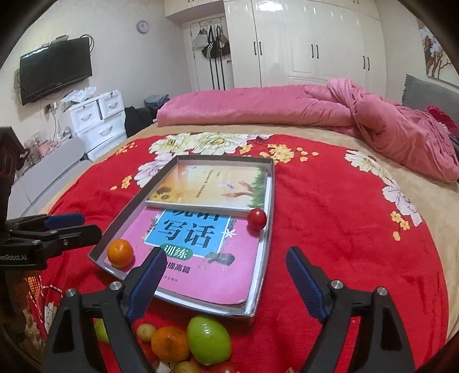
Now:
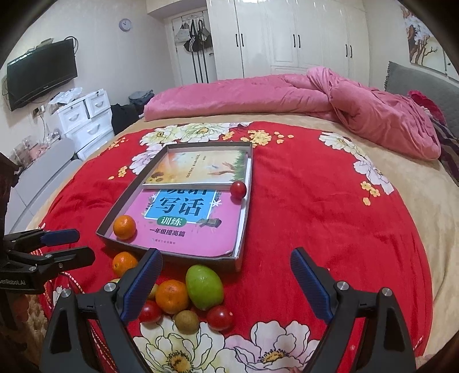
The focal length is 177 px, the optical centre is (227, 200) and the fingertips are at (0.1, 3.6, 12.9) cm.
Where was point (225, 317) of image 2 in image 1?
out of view
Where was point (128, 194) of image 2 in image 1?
[129, 211]
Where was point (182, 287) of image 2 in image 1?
[182, 339]
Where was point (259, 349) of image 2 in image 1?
out of view
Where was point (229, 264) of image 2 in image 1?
[241, 319]
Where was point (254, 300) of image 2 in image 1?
[268, 359]
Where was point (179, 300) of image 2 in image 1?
[178, 352]
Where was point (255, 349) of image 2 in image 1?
out of view
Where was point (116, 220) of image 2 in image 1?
[111, 244]
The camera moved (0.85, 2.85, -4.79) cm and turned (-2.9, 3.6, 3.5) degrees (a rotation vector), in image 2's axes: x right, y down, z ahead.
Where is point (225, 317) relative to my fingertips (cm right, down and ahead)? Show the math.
Same point in image 1: out of view, so can't triangulate
Estimated depth ~ 15.0 cm
Right of the camera ~ -0.2 cm
Down from the camera ~ 11.8 cm
Offset = (right, down, depth) - fingertips = (-0.2, 11.8, 15.0) - (0.1, 3.6, 12.9) = (-0.3, 8.2, 2.1) cm
Would the fingertips close on that exact spot? no
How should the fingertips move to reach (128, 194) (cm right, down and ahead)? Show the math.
Same point in image 1: (129, 211)
Lens distortion: too large to triangulate
Estimated depth ~ 30.3 cm
Right of the camera ~ -19.1 cm
Down from the camera ~ -1.2 cm
Offset = (right, down, depth) - fingertips = (-19.1, -1.2, 30.3) - (0.1, 3.6, 12.9) = (-19.2, -4.8, 17.4) cm
Would the fingertips close on that exact spot? no
